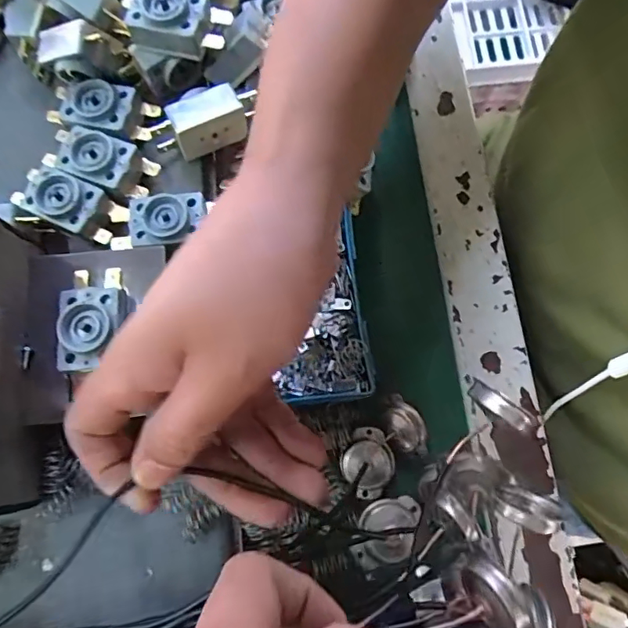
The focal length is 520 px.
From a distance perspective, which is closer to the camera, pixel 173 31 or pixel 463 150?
pixel 173 31

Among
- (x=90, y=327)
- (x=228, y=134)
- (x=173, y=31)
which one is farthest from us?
(x=228, y=134)

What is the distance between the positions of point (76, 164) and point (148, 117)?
0.05 m

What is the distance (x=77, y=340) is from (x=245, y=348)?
0.350ft

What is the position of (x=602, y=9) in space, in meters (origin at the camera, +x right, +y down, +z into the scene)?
(0.147, -0.155, 0.264)

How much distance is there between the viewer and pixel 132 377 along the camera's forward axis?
0.563 ft

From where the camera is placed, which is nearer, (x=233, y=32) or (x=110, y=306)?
(x=110, y=306)

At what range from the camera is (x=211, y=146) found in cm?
28.2

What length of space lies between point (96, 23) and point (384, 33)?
16.2 centimetres

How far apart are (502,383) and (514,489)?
0.305 feet

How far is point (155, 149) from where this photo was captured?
282mm

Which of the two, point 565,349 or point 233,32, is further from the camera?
point 565,349

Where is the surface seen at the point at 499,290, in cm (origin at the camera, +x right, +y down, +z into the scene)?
(10.8, -1.3, 30.1)

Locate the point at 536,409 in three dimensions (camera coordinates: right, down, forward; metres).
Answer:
(0.123, 0.052, 0.285)

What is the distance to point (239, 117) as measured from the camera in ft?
0.89

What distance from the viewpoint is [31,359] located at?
23.9 cm

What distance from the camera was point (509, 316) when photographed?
0.30 meters

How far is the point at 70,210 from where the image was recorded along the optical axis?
0.856 ft

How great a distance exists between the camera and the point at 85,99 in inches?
10.68

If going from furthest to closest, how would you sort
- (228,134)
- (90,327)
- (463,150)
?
(463,150)
(228,134)
(90,327)

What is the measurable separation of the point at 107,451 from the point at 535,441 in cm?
21.7

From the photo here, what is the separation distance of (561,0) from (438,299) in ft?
1.68

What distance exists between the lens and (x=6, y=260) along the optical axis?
0.24m
